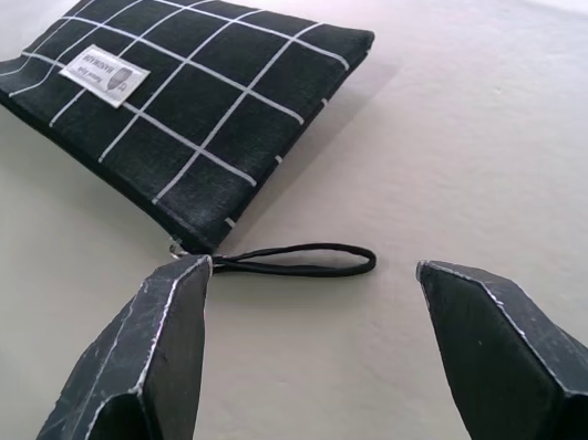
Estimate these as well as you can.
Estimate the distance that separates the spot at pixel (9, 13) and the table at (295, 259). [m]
Close to 0.346 m.
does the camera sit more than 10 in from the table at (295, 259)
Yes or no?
no
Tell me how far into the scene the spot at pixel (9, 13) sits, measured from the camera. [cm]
35.1 cm from the camera.
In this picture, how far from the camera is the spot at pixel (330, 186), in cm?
Looks like 19.1 cm.
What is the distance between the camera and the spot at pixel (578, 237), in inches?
That's 6.2 in.
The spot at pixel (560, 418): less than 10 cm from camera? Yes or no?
yes
